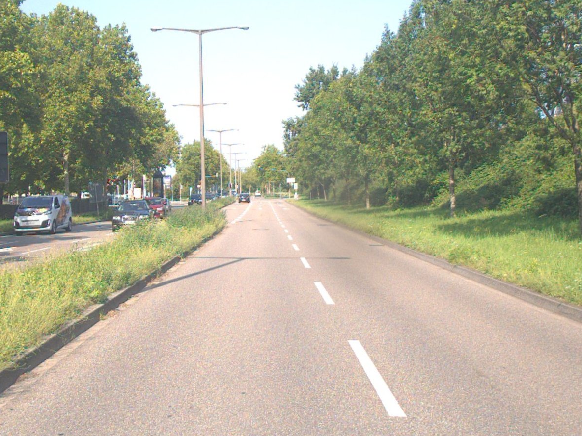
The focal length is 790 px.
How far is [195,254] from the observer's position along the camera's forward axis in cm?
2136

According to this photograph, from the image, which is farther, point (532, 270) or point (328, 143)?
point (328, 143)

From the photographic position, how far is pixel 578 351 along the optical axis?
8.23 meters

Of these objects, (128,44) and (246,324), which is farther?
(128,44)

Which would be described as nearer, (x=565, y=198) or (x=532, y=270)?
(x=532, y=270)

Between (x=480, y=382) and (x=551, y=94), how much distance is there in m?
16.9

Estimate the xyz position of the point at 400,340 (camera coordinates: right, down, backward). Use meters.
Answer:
(1.19, 1.27, -8.74)

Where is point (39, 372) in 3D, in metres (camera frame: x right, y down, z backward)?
(-2.21, 1.30, -6.91)

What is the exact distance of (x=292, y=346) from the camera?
324 inches

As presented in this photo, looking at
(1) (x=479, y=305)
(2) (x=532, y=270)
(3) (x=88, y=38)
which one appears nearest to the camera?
(1) (x=479, y=305)

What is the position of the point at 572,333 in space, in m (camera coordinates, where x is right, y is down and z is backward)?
(3.25, 1.27, -9.35)

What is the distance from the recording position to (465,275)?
16060mm

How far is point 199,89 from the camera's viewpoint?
42.2m

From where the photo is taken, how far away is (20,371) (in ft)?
21.4

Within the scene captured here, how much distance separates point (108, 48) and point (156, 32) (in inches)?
649

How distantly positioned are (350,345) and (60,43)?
52138mm

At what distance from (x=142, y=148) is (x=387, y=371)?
235ft

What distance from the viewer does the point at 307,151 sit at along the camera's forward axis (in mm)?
79820

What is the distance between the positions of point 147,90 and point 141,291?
66.0 m

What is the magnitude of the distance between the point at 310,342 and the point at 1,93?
2764 centimetres

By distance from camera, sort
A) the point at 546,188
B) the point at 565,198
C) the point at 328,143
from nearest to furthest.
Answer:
the point at 565,198
the point at 546,188
the point at 328,143

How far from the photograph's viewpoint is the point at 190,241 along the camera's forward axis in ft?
70.3

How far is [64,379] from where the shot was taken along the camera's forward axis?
660 cm
